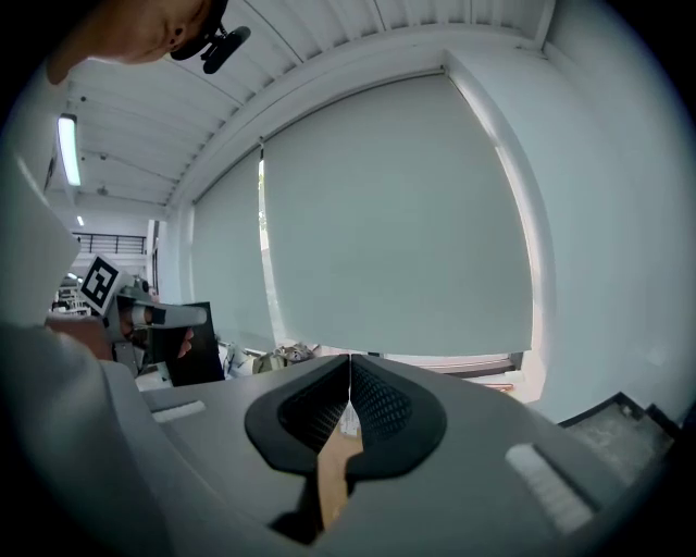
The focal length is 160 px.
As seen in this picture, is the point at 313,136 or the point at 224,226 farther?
the point at 224,226

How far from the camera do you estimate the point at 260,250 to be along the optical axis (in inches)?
51.51

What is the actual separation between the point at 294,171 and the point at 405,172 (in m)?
0.851

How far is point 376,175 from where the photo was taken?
88.6cm

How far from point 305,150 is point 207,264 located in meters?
1.839

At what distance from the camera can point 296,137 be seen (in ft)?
3.649

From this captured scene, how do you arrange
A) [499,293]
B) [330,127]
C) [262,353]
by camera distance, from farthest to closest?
[262,353] > [330,127] > [499,293]

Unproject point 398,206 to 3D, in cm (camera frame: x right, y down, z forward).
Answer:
(26.6, -38.4, 85.0)

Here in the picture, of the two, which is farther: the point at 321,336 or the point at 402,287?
the point at 321,336

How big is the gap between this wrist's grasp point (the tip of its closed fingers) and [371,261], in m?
0.845

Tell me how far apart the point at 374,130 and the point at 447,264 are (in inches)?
38.22

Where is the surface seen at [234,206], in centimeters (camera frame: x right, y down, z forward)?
(-123.1, -73.4, 144.9)

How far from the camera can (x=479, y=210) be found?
67.8 cm

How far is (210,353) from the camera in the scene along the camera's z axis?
0.927 m

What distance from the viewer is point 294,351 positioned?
101.2 centimetres

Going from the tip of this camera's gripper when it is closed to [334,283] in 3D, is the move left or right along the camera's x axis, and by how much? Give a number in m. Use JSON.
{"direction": "left", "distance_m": 0.096}

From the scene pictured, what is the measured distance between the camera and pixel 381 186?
0.881m

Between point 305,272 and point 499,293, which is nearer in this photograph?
point 499,293

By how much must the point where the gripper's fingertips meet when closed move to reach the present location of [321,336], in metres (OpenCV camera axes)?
(-0.199, 0.381, 1.000)

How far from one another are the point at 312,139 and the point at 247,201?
0.845m

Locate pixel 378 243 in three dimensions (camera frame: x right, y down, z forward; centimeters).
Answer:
(16.1, -18.2, 90.8)

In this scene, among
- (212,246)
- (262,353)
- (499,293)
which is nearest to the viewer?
(499,293)

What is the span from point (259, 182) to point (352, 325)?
1.496m

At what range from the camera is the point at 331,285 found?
3.439 ft

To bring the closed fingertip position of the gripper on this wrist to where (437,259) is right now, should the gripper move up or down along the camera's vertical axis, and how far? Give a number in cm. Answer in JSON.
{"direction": "up", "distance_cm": 13.5}

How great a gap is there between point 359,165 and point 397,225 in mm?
471

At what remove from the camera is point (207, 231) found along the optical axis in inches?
67.31
